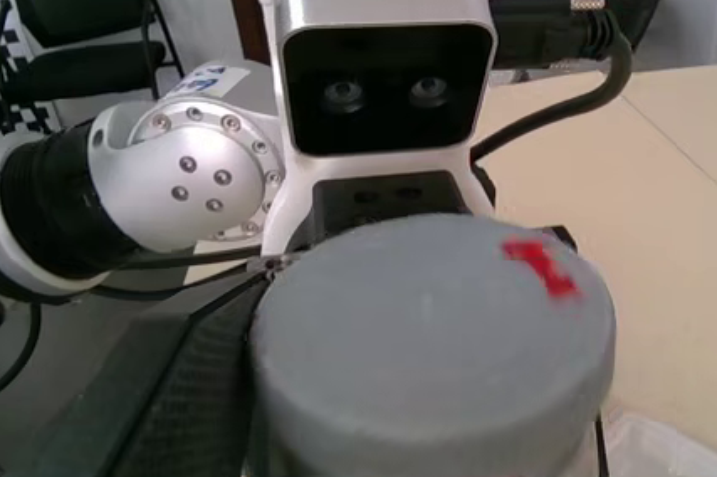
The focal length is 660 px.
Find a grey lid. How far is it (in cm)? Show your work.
Location: (422, 360)
Edges: (255, 371), (613, 328)
Size in pixels = √((613 - 255)² + (371 - 328)²) = 361 px
Physical size ≈ 4.4 cm
Depth = focal length · physical size / size in pixels = 660 · 4.4 / 361 = 8.0 cm
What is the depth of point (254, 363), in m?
0.082
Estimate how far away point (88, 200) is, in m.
0.228
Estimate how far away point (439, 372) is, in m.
0.074
